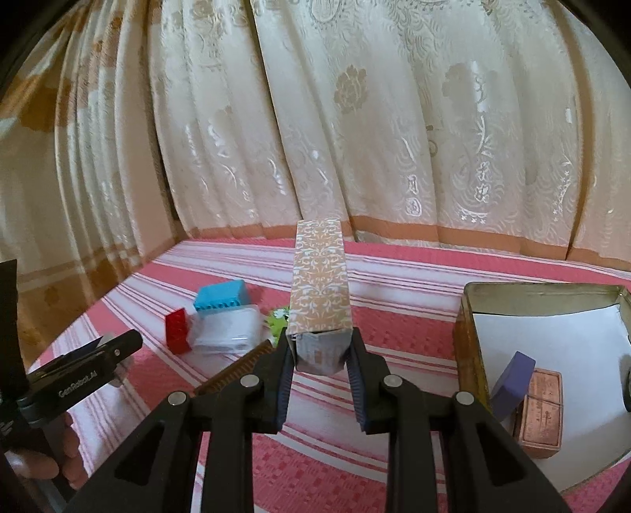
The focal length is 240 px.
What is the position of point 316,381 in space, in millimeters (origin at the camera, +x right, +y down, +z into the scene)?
(-2, 95, 194)

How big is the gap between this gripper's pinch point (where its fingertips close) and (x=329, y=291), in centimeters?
3.9

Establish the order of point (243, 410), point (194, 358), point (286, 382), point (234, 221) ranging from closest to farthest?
point (243, 410) → point (286, 382) → point (194, 358) → point (234, 221)

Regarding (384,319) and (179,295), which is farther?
(179,295)

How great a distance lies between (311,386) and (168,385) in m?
0.15

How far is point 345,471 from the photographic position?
0.400ft

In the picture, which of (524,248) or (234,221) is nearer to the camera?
(524,248)

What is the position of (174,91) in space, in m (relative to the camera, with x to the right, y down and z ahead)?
(-0.328, -0.411, 0.363)

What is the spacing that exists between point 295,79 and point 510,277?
43.8cm

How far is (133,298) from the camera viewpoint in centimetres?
36.3

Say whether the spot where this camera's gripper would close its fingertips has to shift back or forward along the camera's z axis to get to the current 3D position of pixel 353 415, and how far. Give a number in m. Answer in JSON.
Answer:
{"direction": "forward", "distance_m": 0.032}

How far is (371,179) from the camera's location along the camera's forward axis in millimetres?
369

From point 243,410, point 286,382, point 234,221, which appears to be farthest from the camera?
point 234,221

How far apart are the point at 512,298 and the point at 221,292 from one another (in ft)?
1.08

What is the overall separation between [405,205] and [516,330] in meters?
0.25

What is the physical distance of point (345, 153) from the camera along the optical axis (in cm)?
37.6

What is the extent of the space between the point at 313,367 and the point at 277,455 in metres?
0.10

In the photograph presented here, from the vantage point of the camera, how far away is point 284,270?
14.72 inches

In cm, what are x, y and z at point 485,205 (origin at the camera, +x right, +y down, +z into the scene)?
(26.1, -10.4, 30.3)

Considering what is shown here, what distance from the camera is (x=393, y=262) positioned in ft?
1.14

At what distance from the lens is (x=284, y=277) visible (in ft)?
1.17

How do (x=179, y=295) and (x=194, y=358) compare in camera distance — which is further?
(x=179, y=295)

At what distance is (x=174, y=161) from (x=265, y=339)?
522 mm

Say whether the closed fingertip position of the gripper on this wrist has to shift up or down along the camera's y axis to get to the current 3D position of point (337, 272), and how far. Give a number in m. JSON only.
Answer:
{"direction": "up", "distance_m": 0.036}

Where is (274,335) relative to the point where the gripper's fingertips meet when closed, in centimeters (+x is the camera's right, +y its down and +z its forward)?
(-4.3, 2.3, 9.2)

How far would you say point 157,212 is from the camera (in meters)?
0.53

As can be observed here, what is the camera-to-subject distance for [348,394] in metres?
0.18
